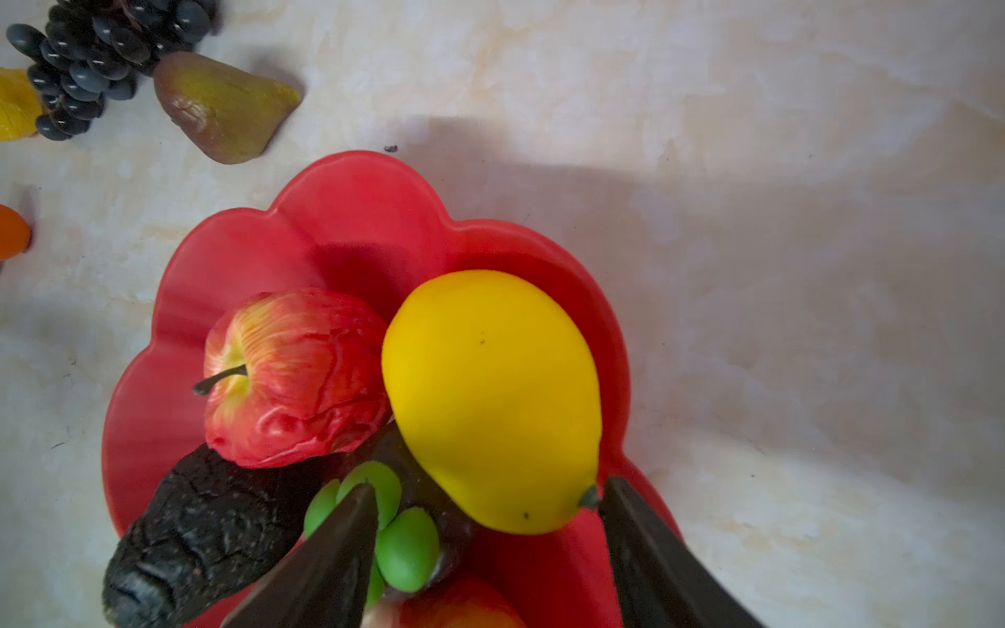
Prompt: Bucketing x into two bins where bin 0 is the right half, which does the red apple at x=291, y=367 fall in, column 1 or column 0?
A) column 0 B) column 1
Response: B

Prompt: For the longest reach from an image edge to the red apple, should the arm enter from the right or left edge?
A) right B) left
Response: A

